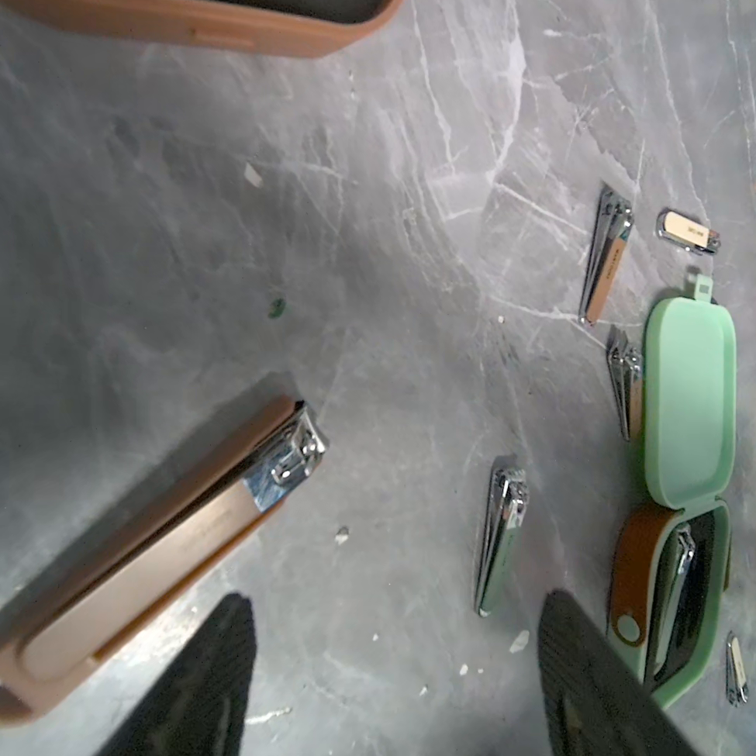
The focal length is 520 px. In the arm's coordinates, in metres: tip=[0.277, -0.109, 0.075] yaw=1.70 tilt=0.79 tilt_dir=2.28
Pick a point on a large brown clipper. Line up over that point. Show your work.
Large brown clipper: pixel (153, 562)
Going straight down, the gripper lands at: (276, 521)
Error right in the picture ≈ -0.029 m
Error up in the picture ≈ -0.001 m
Picture right, in the arm's axes = (cos(yaw), sin(yaw)) = (cos(1.70), sin(1.70)) = (-0.129, 0.992)
Picture up, in the arm's axes = (-sin(yaw), cos(yaw)) = (-0.992, -0.129)
Move = error right × picture right + error up × picture up = -0.029 × (-0.129, 0.992) + (-0.001) × (-0.992, -0.129) = (0.005, -0.029) m
Target = tip + move = (0.277, -0.109) + (0.005, -0.029) = (0.282, -0.138) m
Length of the move = √(0.005² + (-0.029)²) = 0.029 m
Already lined up (within 0.02 m)? 0.029 ≥ 0.02, so no
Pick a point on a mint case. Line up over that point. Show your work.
Mint case: pixel (688, 403)
Going straight down, the gripper lands at: (276, 521)
Error right in the picture ≈ 0.258 m
Error up in the picture ≈ -0.007 m (measured parallel to the ground, though from here the point appears above the landing spot)
Picture right, in the arm's axes = (cos(yaw), sin(yaw)) = (cos(1.70), sin(1.70)) = (-0.129, 0.992)
Picture up, in the arm's axes = (-sin(yaw), cos(yaw)) = (-0.992, -0.129)
Move = error right × picture right + error up × picture up = 0.258 × (-0.129, 0.992) + (-0.007) × (-0.992, -0.129) = (-0.026, 0.257) m
Target = tip + move = (0.277, -0.109) + (-0.026, 0.257) = (0.251, 0.148) m
Length of the move = √((-0.026)² + 0.257²) = 0.258 m
Already lined up (within 0.02 m)? 0.258 ≥ 0.02, so no
